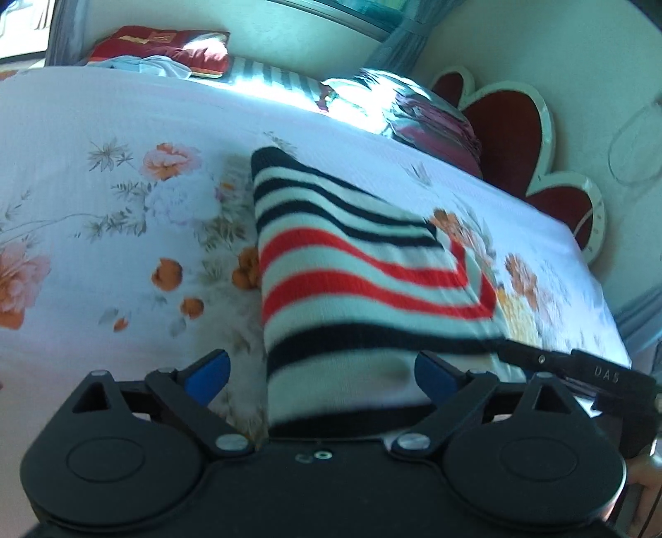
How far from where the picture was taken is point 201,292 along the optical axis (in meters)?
0.194

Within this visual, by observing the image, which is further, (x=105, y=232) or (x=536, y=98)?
(x=536, y=98)

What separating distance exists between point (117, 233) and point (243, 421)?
6.22 inches

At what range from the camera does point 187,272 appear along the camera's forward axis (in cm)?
19.8

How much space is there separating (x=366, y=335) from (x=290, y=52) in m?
1.785

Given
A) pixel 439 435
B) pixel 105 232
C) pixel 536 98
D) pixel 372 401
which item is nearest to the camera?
pixel 439 435

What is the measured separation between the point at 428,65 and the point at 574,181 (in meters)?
1.178

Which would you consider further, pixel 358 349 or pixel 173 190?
pixel 173 190

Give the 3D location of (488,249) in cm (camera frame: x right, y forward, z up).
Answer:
(24.7, 41.6, 4.6)

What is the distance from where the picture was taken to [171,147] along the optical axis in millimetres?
258

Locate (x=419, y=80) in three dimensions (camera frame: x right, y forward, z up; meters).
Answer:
(0.592, 1.566, 1.247)

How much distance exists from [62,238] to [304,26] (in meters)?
1.745

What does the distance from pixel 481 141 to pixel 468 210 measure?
3.637 feet

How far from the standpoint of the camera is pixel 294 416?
13.2 cm

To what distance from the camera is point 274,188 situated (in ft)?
0.739

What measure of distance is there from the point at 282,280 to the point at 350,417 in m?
0.084

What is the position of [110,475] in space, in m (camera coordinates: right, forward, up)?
(-0.043, 0.041, -0.039)

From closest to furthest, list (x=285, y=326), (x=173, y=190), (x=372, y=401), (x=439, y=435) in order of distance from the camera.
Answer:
(x=439, y=435)
(x=372, y=401)
(x=285, y=326)
(x=173, y=190)

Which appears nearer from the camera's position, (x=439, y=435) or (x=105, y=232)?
(x=439, y=435)

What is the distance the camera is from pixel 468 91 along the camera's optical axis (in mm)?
1318

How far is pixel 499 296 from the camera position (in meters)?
0.355

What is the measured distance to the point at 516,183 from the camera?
108.5cm

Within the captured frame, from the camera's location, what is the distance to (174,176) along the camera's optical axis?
0.240 m
